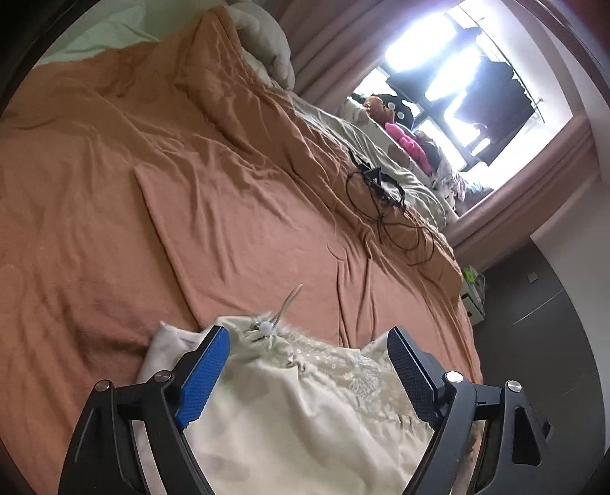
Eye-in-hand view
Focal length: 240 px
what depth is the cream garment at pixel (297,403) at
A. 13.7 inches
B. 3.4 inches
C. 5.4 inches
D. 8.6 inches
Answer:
D.
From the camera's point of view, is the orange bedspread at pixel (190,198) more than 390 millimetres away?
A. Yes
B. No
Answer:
B.
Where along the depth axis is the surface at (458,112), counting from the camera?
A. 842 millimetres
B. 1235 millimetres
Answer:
B.
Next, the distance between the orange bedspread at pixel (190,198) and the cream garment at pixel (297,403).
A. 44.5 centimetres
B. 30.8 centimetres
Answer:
B.
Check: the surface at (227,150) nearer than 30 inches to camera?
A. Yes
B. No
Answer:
A.
